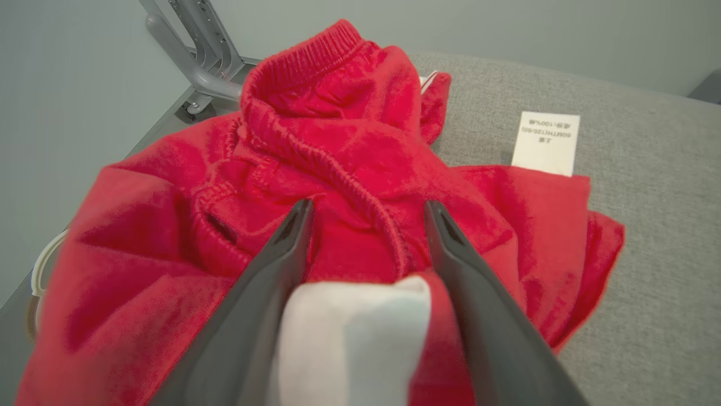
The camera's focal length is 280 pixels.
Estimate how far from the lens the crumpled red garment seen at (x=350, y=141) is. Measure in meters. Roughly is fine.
0.11 meters
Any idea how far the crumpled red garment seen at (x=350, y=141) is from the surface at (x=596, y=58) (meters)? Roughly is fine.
0.52 meters
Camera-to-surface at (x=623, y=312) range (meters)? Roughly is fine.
0.12 meters
